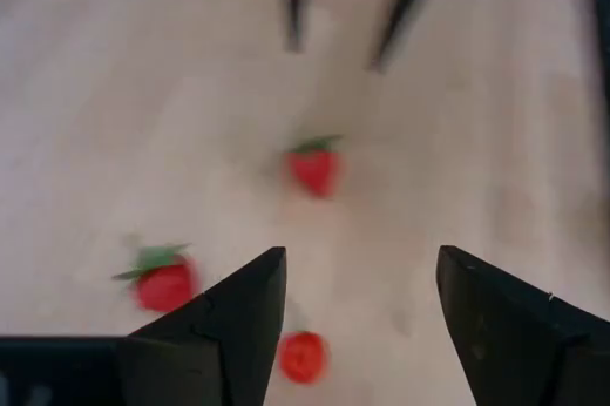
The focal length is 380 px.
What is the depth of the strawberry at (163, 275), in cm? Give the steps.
Real span ≈ 3.3 cm
Edge pixels: (138, 301), (184, 255)
Apparent span = sqrt((184 - 138)^2 + (301 - 255)^2) = 65 px
Distance from the camera = focal length * real span / apparent span = 380 * 3.3 / 65 = 19.3 cm
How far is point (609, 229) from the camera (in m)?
0.27
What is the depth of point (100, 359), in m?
0.04
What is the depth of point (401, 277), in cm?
23.3
